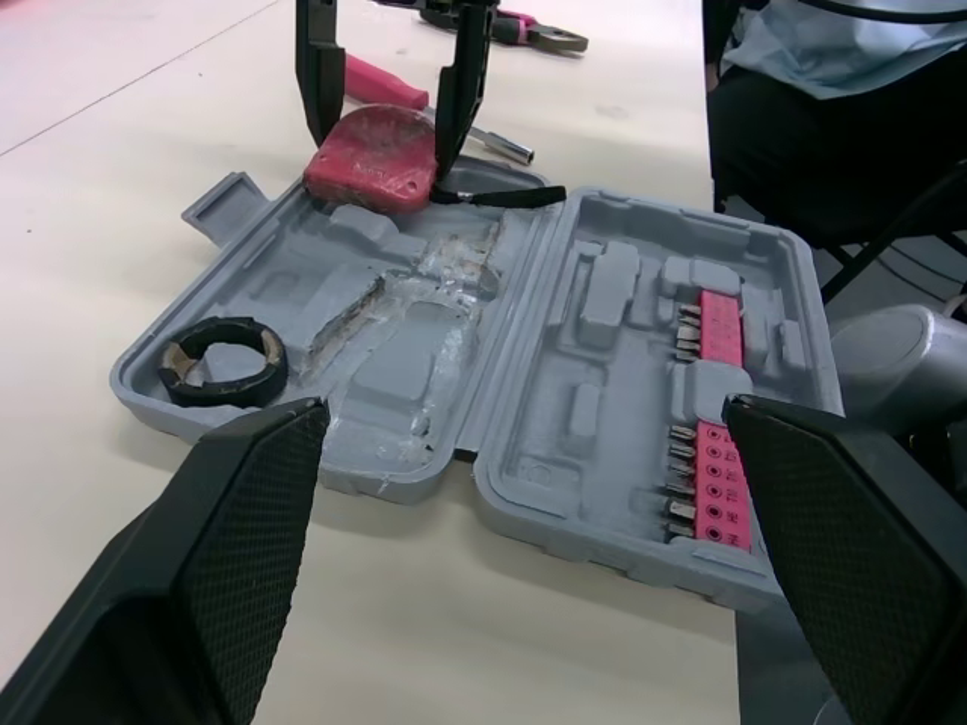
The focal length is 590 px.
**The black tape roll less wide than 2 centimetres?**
nope

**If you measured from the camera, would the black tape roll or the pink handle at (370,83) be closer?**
black tape roll

